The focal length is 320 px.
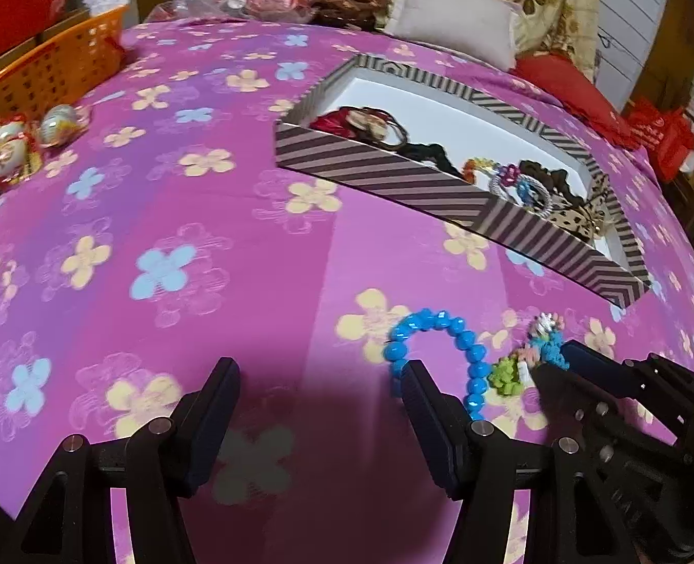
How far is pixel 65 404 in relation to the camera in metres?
0.103

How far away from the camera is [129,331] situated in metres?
0.133

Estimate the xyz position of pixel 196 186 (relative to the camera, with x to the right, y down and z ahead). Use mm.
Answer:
(-104, -68, 196)

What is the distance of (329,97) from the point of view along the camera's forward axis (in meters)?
0.269

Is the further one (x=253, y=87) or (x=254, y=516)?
(x=253, y=87)

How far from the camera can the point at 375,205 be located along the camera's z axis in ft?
0.689

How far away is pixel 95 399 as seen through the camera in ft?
0.360

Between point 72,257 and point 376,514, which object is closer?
point 376,514

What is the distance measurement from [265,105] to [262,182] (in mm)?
128

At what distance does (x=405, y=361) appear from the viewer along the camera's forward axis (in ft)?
0.479

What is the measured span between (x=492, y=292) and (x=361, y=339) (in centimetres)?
9.4

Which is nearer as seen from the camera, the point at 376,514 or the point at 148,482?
the point at 148,482

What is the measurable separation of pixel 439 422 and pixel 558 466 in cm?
3.8

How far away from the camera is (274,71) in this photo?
0.306 metres

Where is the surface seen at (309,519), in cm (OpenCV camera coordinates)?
(-1.3, 9.9, 10.4)

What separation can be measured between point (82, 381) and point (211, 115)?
10.00 inches

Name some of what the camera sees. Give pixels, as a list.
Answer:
- orange basket [41,73]
- red cushion [575,88]
- pillow [457,11]

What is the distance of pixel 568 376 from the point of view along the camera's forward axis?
136 mm
